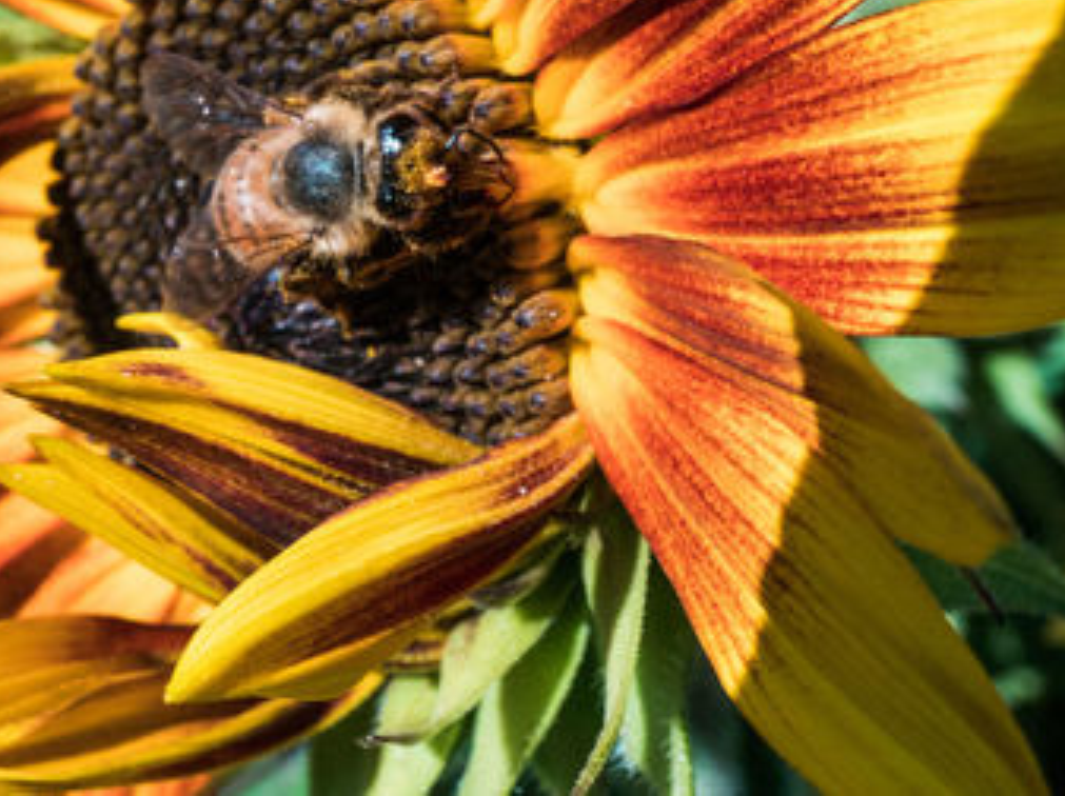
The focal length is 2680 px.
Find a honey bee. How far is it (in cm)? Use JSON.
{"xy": [311, 184], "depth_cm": 11.7}
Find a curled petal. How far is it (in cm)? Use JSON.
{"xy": [248, 431], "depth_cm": 10.4}
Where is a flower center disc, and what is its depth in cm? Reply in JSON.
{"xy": [314, 52], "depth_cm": 12.3}
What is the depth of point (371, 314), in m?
0.120
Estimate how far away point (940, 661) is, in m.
0.094
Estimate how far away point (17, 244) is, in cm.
13.8
